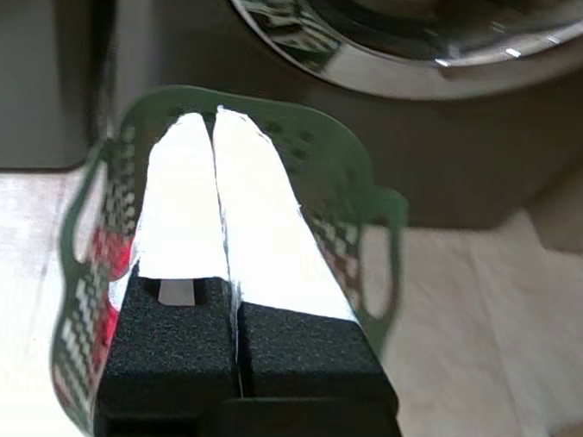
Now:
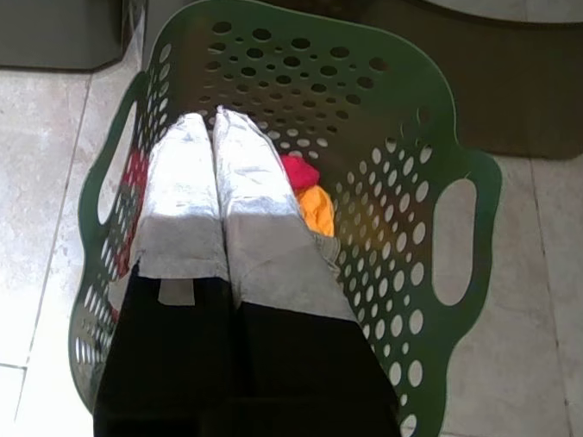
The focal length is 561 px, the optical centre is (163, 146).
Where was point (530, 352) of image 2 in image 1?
[487, 406]
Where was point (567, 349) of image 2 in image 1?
[520, 400]
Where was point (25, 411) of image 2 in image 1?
out of view
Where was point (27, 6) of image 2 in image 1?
[11, 110]
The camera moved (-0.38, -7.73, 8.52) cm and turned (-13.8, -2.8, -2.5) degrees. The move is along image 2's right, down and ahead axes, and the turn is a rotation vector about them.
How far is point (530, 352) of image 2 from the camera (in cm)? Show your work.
In image 1: (487, 406)
Lens distortion: too large to triangulate
Depth by eye ~ 70.0 cm
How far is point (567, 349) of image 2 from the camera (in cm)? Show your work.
In image 1: (520, 400)
Lens distortion: too large to triangulate
Depth by eye ~ 70.4 cm
